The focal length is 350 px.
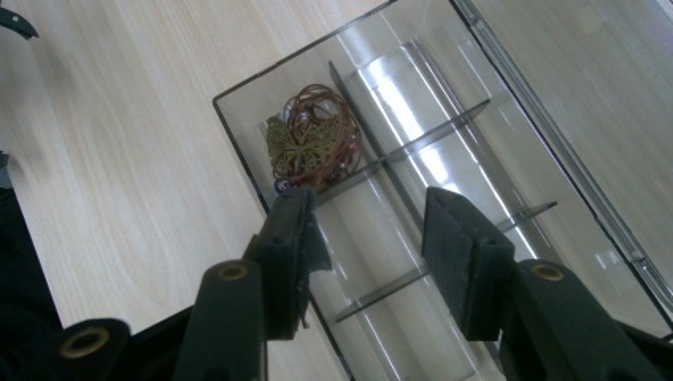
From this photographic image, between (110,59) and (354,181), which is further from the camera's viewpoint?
(110,59)

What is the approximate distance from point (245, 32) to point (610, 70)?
21.3 cm

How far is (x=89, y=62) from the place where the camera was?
0.224 m

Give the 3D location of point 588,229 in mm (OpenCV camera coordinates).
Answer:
(133, 21, 181)

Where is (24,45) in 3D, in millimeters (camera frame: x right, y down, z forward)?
(-209, -97, 230)

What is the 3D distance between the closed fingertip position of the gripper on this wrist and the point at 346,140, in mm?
78

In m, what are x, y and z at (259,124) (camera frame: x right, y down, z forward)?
(-0.045, -0.039, 0.203)

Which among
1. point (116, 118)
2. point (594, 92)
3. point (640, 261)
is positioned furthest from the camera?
point (116, 118)

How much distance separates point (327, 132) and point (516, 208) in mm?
110

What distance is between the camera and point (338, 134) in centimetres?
18.3

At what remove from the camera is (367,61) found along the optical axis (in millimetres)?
203

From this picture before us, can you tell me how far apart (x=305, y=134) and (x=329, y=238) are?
60 mm

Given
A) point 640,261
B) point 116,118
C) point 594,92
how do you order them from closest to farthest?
point 640,261 < point 594,92 < point 116,118

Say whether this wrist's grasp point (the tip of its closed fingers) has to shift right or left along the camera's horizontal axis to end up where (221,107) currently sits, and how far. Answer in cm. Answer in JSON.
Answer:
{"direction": "left", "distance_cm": 6.4}

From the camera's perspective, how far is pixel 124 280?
0.666 ft

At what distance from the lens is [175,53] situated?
8.58 inches

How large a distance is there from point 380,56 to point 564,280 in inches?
6.70

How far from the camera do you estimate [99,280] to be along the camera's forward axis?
8.06 inches

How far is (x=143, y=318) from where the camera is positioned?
19.9 cm

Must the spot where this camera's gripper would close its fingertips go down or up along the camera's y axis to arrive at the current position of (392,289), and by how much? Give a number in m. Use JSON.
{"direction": "down", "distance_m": 0.048}

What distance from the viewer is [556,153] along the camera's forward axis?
7.36 inches

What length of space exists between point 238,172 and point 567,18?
20.9cm

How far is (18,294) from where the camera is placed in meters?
0.300

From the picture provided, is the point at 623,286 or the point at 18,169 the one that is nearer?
the point at 623,286

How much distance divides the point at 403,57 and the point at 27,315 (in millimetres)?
366

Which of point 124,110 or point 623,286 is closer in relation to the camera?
point 623,286

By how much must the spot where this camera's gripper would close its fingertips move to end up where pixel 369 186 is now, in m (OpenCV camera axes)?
(0.010, -0.009, 0.083)
